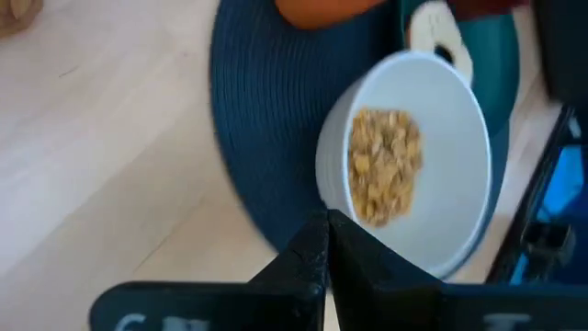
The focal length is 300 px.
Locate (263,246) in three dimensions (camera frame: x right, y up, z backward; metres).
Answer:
(-0.025, -0.058, -0.222)

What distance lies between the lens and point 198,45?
0.654ft

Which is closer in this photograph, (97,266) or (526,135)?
(97,266)

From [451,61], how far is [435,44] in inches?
1.03

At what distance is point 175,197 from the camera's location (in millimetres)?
192

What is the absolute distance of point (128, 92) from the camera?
179 millimetres

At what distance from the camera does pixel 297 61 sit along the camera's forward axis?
0.233m

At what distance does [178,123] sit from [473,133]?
0.217 metres

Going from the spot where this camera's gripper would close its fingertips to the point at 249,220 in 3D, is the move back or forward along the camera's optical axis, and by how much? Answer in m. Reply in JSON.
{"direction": "forward", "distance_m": 0.107}

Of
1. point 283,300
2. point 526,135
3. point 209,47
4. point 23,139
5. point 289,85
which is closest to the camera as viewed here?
point 283,300

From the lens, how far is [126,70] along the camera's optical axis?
0.179 meters

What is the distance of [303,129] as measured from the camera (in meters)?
0.235

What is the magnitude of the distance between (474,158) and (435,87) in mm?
64

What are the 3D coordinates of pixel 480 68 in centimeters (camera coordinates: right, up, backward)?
(21.1, 11.5, -33.9)

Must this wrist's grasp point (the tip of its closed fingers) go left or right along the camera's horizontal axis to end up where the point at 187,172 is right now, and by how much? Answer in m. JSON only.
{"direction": "left", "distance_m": 0.082}

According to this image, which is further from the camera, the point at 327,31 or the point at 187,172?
the point at 327,31

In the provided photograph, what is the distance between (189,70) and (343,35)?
0.442ft

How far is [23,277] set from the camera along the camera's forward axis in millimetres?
155

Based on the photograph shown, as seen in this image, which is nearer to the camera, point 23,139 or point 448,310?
point 448,310

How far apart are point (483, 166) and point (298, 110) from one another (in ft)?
0.493

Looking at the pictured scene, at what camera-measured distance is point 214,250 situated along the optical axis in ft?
0.670

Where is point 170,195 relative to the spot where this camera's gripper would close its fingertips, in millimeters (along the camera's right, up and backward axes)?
(-91, 2, -81)

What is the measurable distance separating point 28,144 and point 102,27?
0.255 feet

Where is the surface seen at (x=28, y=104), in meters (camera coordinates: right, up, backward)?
(-0.142, 0.034, -0.157)

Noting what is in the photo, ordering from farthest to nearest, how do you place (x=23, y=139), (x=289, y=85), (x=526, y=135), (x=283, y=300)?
1. (x=526, y=135)
2. (x=289, y=85)
3. (x=23, y=139)
4. (x=283, y=300)

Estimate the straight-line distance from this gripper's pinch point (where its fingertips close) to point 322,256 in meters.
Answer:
0.040

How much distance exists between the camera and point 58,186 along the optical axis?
0.163 m
